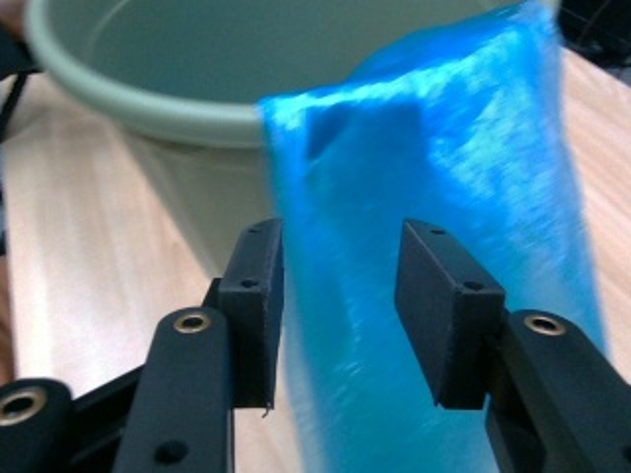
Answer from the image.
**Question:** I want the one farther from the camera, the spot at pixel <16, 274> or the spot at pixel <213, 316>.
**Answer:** The spot at pixel <16, 274> is the more distant one.

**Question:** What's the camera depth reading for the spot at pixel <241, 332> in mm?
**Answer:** Somewhere near 72 mm.

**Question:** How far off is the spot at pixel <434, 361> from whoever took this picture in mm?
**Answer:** 81 mm or so.

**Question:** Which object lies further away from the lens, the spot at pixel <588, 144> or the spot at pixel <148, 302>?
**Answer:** The spot at pixel <588, 144> is more distant.

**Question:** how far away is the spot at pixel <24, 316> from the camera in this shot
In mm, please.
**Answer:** Roughly 304 mm from the viewpoint.

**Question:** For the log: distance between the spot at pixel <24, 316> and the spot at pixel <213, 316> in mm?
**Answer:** Around 310 mm.

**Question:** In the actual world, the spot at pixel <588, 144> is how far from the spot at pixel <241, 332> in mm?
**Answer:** The distance is about 432 mm.

